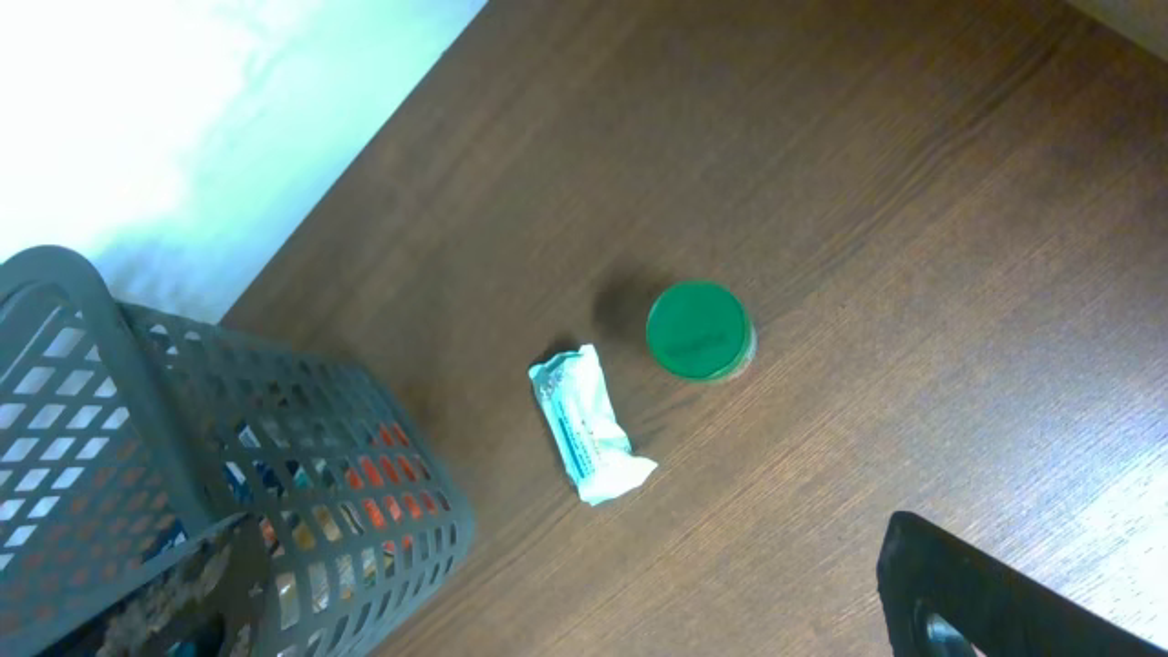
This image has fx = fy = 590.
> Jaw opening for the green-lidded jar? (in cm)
7.0 centimeters
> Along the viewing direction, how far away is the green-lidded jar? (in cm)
38.9 centimeters
